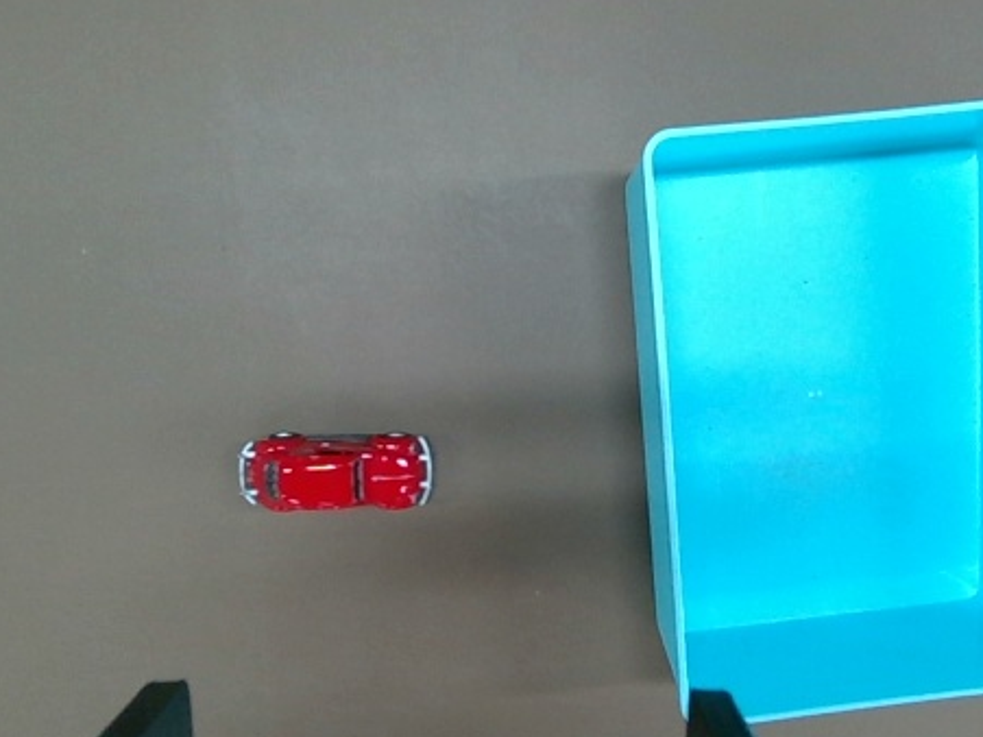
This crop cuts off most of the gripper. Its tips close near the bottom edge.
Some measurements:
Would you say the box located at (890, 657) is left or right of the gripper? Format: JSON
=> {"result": "right"}
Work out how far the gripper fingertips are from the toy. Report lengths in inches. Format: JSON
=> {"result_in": 13.4}
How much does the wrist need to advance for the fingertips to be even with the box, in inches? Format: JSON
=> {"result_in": 12.8}
